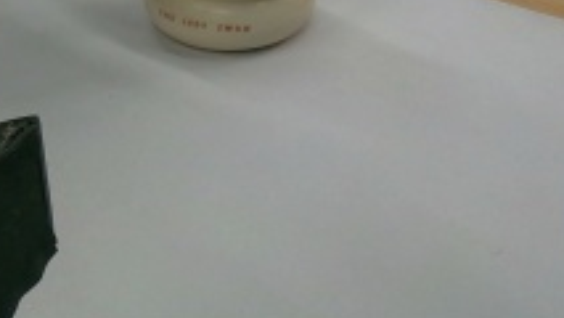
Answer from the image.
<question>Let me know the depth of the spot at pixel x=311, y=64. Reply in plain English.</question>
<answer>32.0 centimeters, roughly.</answer>
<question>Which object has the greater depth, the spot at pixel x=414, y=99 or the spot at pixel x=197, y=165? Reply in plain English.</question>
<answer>the spot at pixel x=414, y=99</answer>
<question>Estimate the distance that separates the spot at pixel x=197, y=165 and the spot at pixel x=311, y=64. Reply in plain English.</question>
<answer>Straight line: 10.2 centimeters.</answer>
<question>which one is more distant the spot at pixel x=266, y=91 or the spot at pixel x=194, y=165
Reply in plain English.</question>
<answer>That would be the spot at pixel x=266, y=91.</answer>
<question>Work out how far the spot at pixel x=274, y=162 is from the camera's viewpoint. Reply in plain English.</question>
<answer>25.7 centimeters from the camera.</answer>
